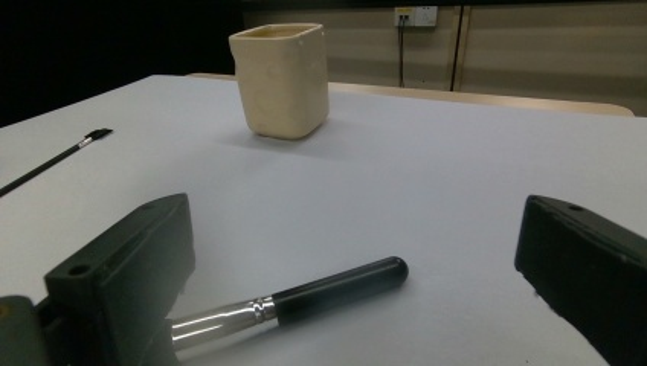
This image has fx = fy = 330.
What's the 3D distance the spot at 620,78 to the cream square cup at 281,80? Round it. Don't use digits. one hundred forty-seven centimetres
Find the distance between the spot at 470,339 and the camera. Round it. Don't use digits. seventeen centimetres
the cream square cup at 281,80 vs the spot at 209,229, which is further away the cream square cup at 281,80
